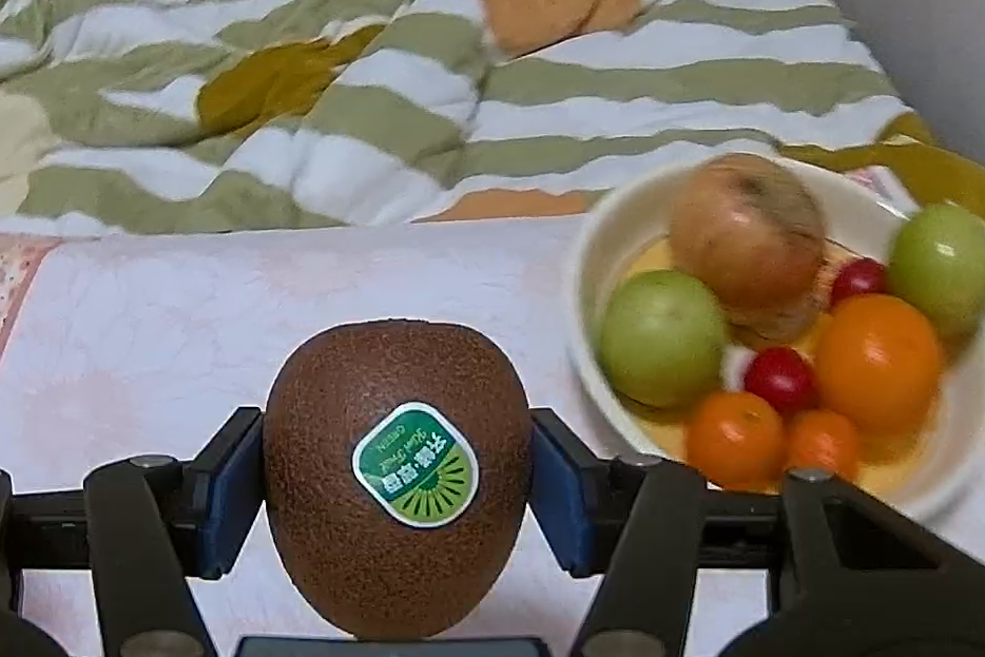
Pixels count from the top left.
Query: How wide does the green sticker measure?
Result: It measures about 1.9 centimeters.
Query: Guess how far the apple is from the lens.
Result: Estimated at 27.0 centimeters.
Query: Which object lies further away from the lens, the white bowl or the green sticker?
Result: That's the white bowl.
